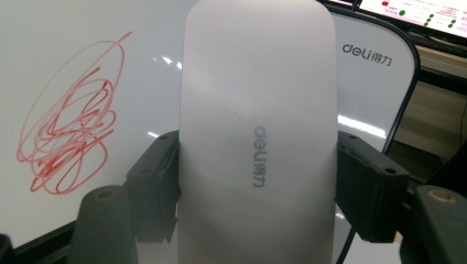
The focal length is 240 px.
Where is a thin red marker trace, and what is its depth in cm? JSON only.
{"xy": [62, 149], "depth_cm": 18.0}
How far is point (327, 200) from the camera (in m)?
0.088
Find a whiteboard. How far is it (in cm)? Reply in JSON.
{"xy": [91, 52], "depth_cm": 18.5}
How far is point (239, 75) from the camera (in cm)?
8.9
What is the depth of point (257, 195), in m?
0.087
